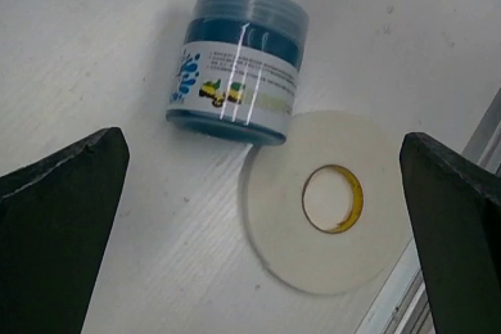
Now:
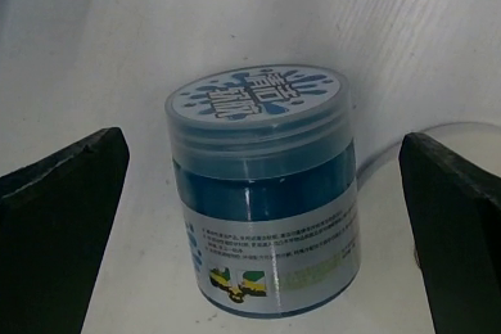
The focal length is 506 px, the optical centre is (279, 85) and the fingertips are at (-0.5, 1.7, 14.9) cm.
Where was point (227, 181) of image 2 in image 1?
[240, 21]
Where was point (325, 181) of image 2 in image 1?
[292, 52]
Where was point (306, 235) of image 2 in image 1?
[277, 74]
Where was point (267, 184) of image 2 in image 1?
[265, 29]
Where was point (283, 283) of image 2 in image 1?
[257, 99]
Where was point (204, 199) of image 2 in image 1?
[220, 31]
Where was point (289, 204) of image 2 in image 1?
[274, 47]
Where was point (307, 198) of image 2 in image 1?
[283, 51]
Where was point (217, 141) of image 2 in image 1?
out of view
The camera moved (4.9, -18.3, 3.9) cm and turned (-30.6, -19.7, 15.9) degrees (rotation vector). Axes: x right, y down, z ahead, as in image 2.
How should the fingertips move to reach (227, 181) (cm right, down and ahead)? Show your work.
Match in image 1: (240, 21)
Lens distortion: small
With the camera's turn undone = (240, 21) rotated by (30.6, 19.7, -15.9) degrees = (365, -324)
Disparity in y = -324 - 181 = -505 px
Pixels from centre = -324 - 85 = -409 px
Depth = (focal length * move down - pixels from centre * move ahead) / disparity = (506 * (-18.3) - (-409) * 3.9) / (-505) = (-9259.8 - (-1595.1)) / (-505) = -7664.7 / (-505) = 15.2 cm
Right of the camera = (x - centre x) * depth / focal length = (227 - 279) * 15.2 / 506 = -1.6 cm
Down from the camera = (y - centre y) * depth / focal length = (181 - 85) * 15.2 / 506 = 2.9 cm
From the fingertips = (right, down, depth) - fingertips = (-1.6, 2.9, 15.2) - (-0.5, 1.7, 14.9) = (-1.1, 1.2, 0.3) cm
Would closing now pinch that exact spot? yes
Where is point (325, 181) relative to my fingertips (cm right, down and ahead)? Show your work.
Match in image 1: (292, 52)
Lens distortion: small
With the camera's turn undone = (292, 52) rotated by (30.6, 19.7, -15.9) degrees = (442, -308)
Disparity in y = -308 - 181 = -489 px
Pixels from centre = -308 - 85 = -393 px
Depth = (focal length * move down - pixels from centre * move ahead) / disparity = (506 * (-18.3) - (-393) * 3.9) / (-489) = (-9259.8 - (-1532.7)) / (-489) = -7727.1 / (-489) = 15.8 cm
Right of the camera = (x - centre x) * depth / focal length = (325 - 279) * 15.8 / 506 = 1.4 cm
Down from the camera = (y - centre y) * depth / focal length = (181 - 85) * 15.8 / 506 = 3.0 cm
From the fingertips = (right, down, depth) - fingertips = (1.4, 3.0, 15.8) - (-0.5, 1.7, 14.9) = (1.9, 1.3, 0.9) cm
Would closing now pinch that exact spot? maybe
